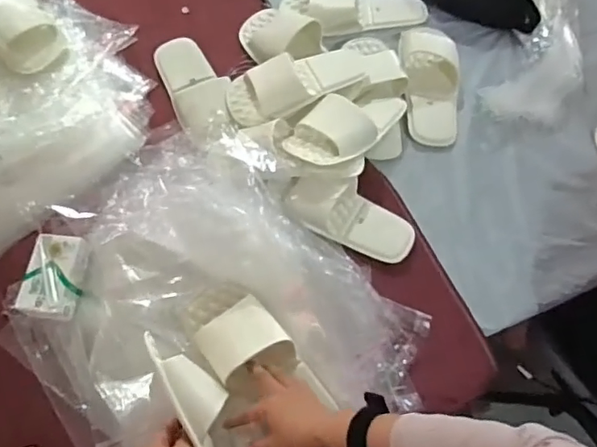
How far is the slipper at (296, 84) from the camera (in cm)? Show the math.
Opposite edges: (232, 118), (362, 56)
Physical span across the view ≈ 22.8 cm
Span in the image = √((362 − 232)² + (118 − 56)²) = 144 px
Focal length ≈ 530 px
Distance from the camera = focal length × physical span / span in the image = 530 × 22.8 / 144 = 83.9 cm
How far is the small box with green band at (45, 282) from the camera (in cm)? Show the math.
Opposite edges: (70, 236), (41, 316)
Physical span across the view ≈ 11.7 cm
Span in the image = √((70 − 41)² + (316 − 236)²) = 85 px
Distance from the camera = focal length × physical span / span in the image = 530 × 11.7 / 85 = 73.0 cm
